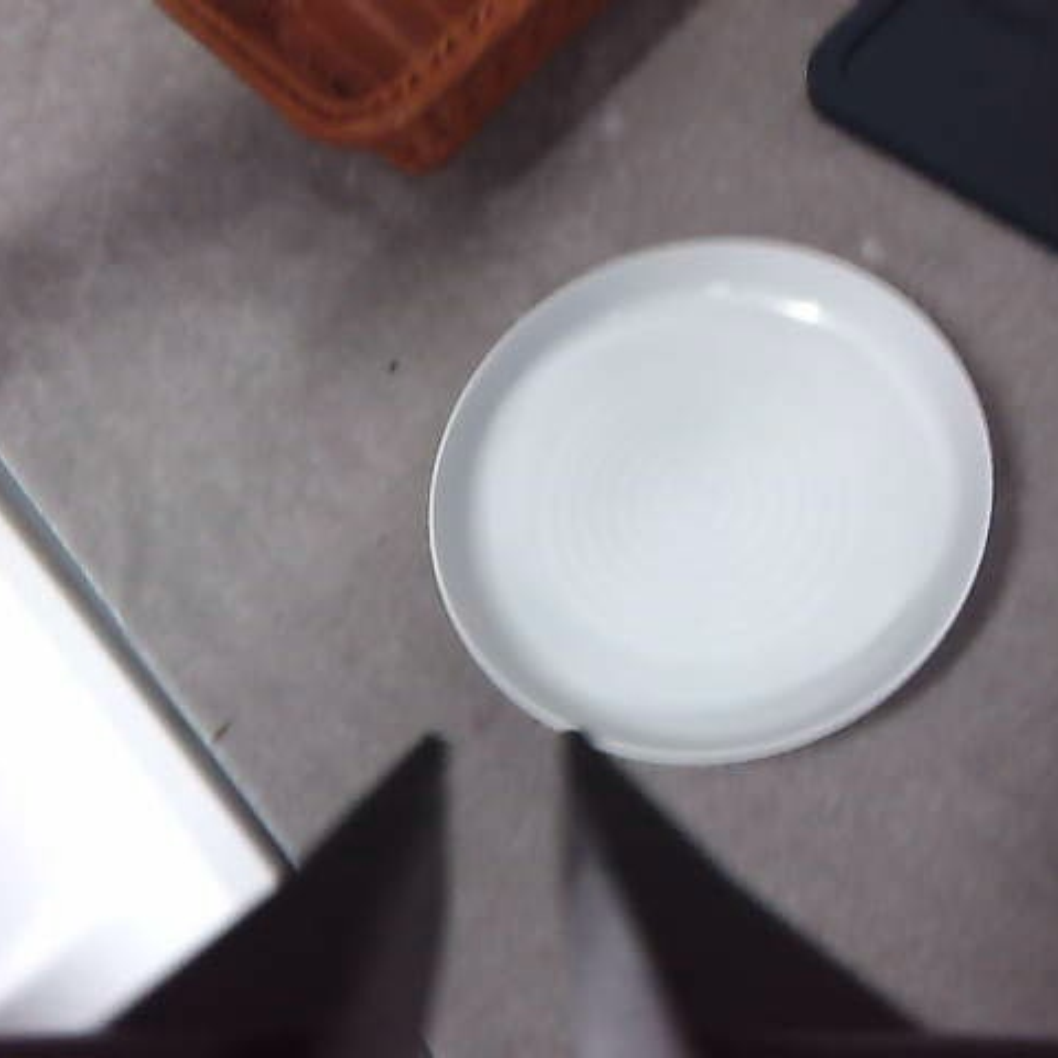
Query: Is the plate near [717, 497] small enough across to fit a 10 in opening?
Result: yes
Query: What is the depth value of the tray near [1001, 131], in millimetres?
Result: approx. 360 mm
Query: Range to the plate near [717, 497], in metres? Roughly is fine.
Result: approx. 0.35 m
